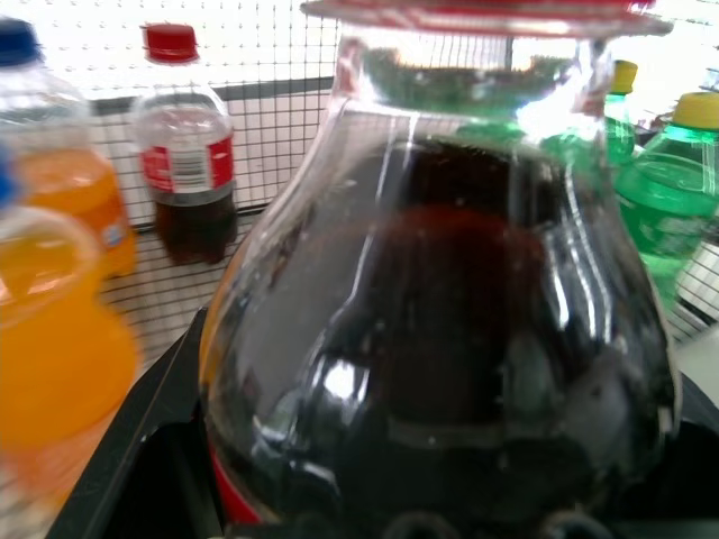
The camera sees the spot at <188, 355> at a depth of 0.073 m.
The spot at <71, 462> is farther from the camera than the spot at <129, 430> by 0.100 m.
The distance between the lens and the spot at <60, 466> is 0.162 m.
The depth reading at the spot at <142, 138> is 0.270 m.
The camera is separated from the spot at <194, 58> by 0.270 m.
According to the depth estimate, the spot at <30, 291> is 0.135 m from the camera.
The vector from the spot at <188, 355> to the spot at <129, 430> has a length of 0.014 m.
